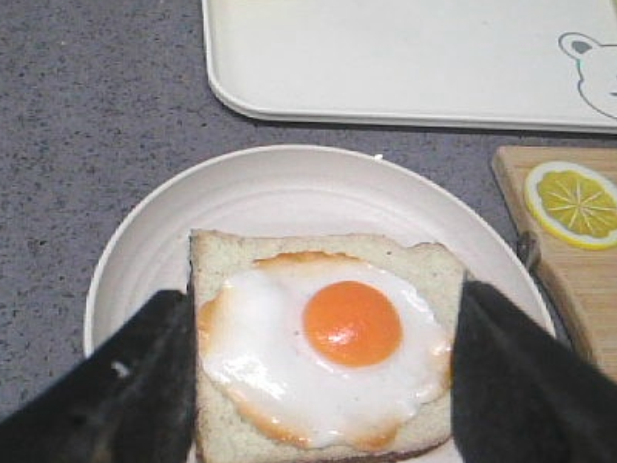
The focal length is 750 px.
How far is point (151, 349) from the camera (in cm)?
9.4
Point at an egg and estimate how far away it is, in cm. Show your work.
Pixel: (326, 346)
Edges: (250, 268), (398, 426)
Apparent size = sqrt((398 - 250)^2 + (426 - 268)^2) = 216 px
Actual size: about 8.8 cm
Depth = focal length * actual size / apparent size = 750 * 8.8 / 216 = 30.6 cm
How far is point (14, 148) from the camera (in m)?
0.379
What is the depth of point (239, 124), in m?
0.424
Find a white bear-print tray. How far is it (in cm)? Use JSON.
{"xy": [441, 14], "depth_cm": 54.1}
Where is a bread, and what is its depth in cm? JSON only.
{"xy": [233, 449], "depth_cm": 28.0}
